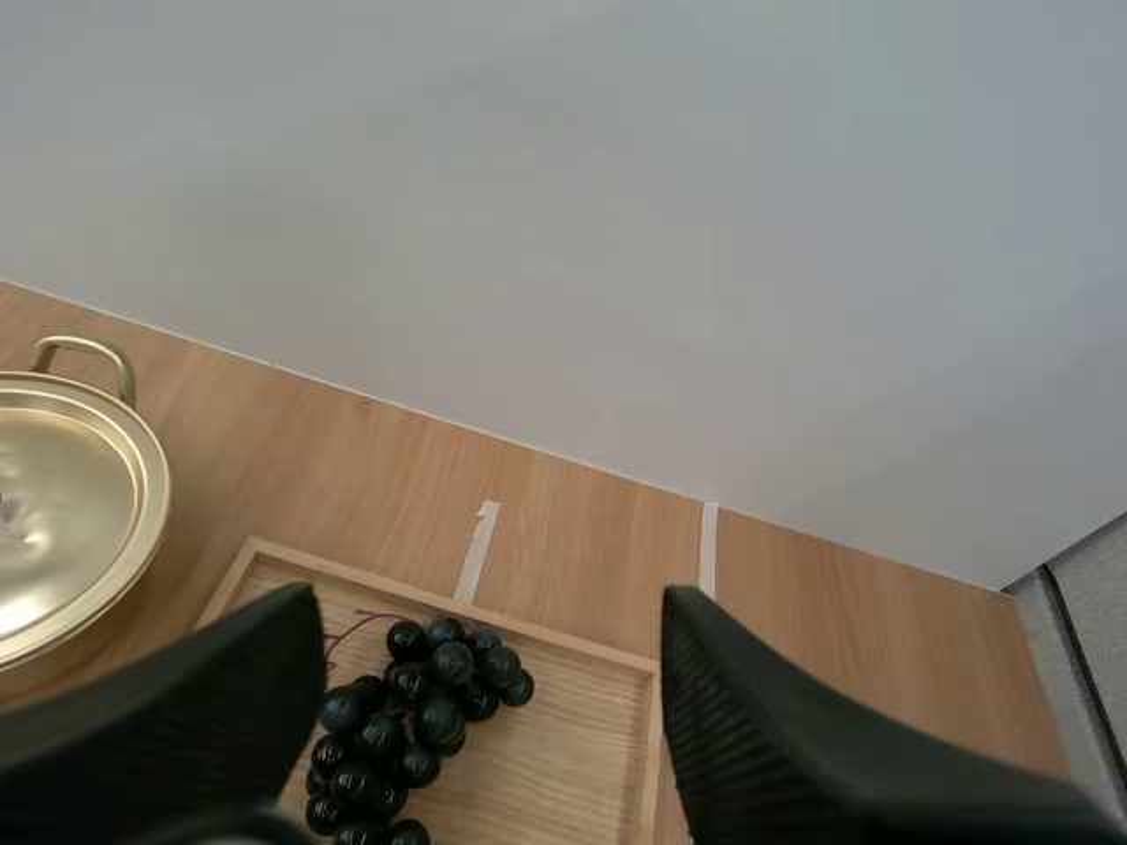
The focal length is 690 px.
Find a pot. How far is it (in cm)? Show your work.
Pixel: (83, 465)
Endpoints: (85, 338), (85, 657)
Span in the image = 657 − 338 = 319 px
Physical span ≈ 17.0 cm
Depth = focal length × physical span ÷ span in the image = 690 × 17.0 ÷ 319 = 36.8 cm
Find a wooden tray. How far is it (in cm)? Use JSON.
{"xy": [557, 770], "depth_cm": 37.7}
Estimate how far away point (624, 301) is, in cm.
41.5
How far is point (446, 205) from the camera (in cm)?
38.7
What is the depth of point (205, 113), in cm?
37.1
